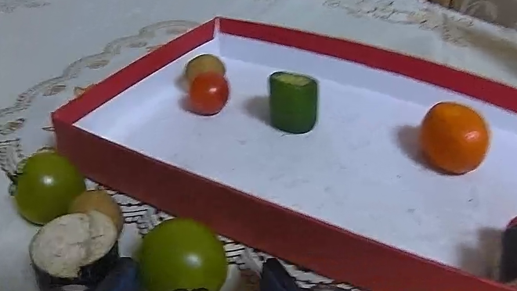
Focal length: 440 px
**Determine the physical width of the red tomato. Give it in centimeters.**
2.5

**how far away is the red tomato from the camera in this shot
Give it in centimeters.**
26.6

**Let me know the depth of the red-rimmed tray. Give it in centimeters.**
21.0

